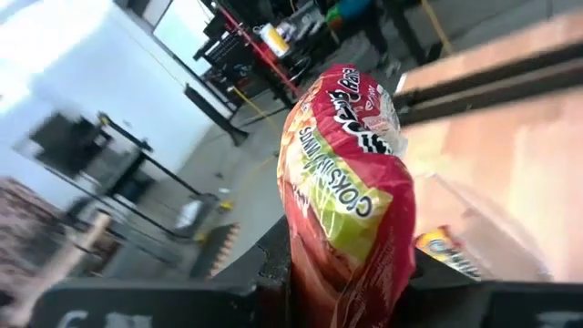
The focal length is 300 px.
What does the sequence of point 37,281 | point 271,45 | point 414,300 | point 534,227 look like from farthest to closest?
1. point 37,281
2. point 271,45
3. point 534,227
4. point 414,300

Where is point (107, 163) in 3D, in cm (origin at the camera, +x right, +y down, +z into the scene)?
(-177.0, -3.0, 276.8)

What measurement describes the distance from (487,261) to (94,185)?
3226 mm

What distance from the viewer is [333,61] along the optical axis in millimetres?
3467

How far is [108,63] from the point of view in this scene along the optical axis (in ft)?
12.272

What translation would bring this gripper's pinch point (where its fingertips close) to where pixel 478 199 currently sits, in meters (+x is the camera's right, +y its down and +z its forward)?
(0.221, 0.023, 0.257)

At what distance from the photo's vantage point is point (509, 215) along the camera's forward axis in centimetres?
33.0

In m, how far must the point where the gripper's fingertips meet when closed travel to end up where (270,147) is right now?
3.108

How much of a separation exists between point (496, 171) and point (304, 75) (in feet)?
11.625

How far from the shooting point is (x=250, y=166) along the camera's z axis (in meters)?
3.236

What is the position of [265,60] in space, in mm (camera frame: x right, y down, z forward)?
(-208, -775, 2148)

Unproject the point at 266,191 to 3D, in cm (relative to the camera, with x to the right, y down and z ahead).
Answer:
(-24.5, 22.3, 263.0)

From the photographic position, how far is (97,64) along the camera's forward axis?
3.669 meters

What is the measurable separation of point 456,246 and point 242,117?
4.420m

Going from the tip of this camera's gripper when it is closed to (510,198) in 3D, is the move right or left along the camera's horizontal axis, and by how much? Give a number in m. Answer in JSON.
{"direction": "right", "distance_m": 0.243}

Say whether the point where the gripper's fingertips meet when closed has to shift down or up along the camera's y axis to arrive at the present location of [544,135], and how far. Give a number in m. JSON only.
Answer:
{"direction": "up", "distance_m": 0.058}

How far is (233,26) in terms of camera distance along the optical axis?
199.8 cm

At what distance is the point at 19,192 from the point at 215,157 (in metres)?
2.135

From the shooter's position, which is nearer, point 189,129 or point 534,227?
point 534,227

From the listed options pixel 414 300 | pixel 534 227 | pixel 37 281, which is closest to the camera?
pixel 414 300

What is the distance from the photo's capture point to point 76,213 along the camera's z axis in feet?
9.809

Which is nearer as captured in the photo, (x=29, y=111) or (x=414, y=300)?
(x=414, y=300)

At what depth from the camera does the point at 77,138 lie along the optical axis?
2538 mm

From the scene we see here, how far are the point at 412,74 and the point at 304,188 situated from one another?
66.0cm

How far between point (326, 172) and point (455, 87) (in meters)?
0.529

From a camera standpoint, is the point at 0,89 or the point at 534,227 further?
the point at 0,89

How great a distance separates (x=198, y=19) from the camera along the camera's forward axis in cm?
359.1
